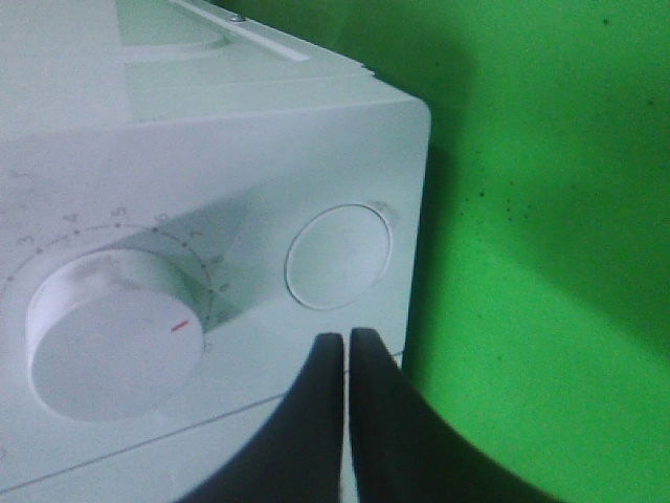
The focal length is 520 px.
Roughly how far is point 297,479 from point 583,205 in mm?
96

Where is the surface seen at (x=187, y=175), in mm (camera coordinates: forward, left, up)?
(121, 34, 13)

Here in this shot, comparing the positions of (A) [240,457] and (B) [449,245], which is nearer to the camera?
(A) [240,457]

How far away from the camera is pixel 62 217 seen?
11.3 centimetres

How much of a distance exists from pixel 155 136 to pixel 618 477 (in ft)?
0.448

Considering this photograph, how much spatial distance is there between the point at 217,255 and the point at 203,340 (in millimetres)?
21

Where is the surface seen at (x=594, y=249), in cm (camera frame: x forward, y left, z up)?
(12.5, -6.1, -0.4)

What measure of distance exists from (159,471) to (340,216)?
97mm

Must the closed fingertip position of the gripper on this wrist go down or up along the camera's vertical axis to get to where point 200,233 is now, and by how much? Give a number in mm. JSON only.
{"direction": "up", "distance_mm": 31}

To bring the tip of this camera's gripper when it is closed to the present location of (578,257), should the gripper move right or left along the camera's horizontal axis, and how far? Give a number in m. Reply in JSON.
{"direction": "right", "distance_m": 0.059}

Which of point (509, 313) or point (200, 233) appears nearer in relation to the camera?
point (200, 233)

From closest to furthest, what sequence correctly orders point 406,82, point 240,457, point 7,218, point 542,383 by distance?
point 240,457, point 7,218, point 542,383, point 406,82

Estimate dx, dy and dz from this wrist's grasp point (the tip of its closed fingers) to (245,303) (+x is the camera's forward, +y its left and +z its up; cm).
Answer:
(2.2, 2.5, 1.2)

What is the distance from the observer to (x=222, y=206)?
12.7 cm

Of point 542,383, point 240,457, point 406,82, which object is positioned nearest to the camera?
point 240,457

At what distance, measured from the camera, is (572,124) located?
0.409 ft

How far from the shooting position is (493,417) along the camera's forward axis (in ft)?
0.549

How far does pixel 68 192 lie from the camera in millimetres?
112

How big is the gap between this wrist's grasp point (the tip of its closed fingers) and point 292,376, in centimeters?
4.8

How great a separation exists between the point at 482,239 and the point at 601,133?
4.9 cm

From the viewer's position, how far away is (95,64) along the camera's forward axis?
15.1cm

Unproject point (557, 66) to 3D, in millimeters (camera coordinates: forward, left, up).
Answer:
(126, -53, 40)

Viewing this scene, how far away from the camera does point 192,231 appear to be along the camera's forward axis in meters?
0.127

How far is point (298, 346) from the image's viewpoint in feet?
0.520

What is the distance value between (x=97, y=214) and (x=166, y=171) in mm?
18

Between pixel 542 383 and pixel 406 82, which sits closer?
pixel 542 383

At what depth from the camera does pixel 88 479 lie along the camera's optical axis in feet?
0.499
